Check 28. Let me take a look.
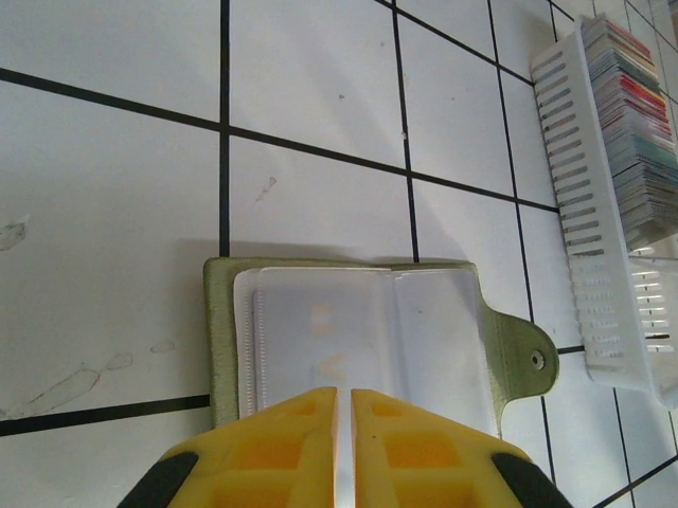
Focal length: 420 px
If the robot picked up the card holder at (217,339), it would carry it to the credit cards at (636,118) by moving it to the right in the frame.
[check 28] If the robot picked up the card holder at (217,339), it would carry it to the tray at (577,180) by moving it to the right in the frame.
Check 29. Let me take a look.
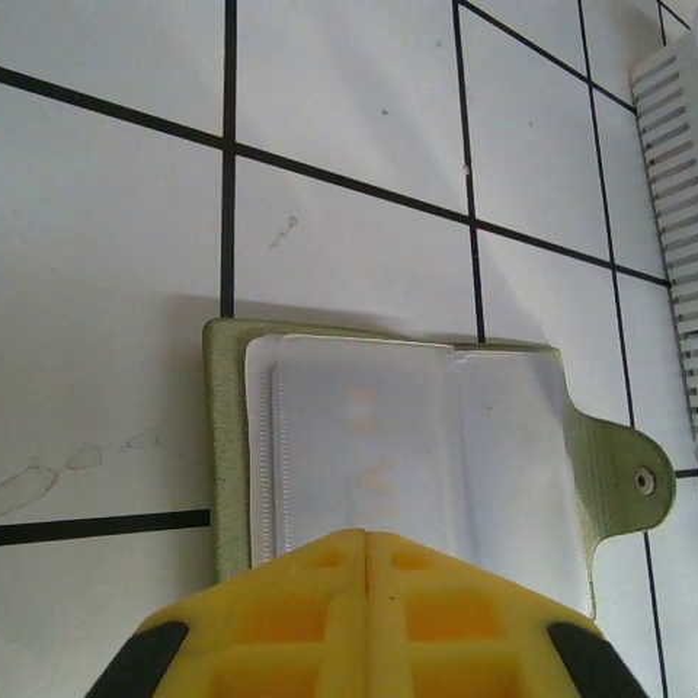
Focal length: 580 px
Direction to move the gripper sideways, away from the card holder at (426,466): left.
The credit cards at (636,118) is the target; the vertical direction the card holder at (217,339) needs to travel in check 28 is up.
